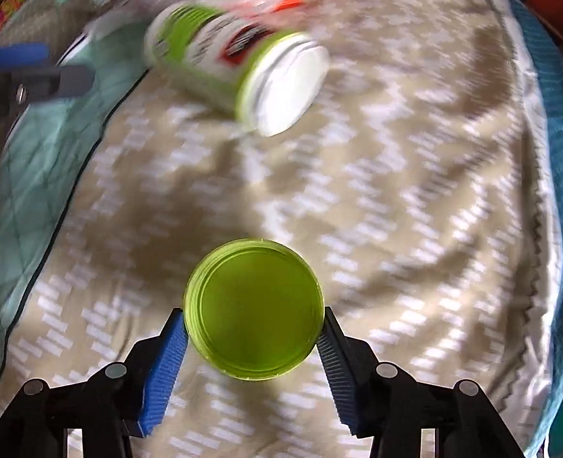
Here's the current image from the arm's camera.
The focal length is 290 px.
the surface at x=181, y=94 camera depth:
155 millimetres
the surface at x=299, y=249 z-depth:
136 millimetres
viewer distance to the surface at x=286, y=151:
149 millimetres
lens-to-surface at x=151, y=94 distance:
154 millimetres
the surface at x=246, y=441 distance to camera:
112 millimetres
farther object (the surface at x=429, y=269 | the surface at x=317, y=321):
The surface at x=429, y=269
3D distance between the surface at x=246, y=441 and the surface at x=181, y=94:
192 millimetres
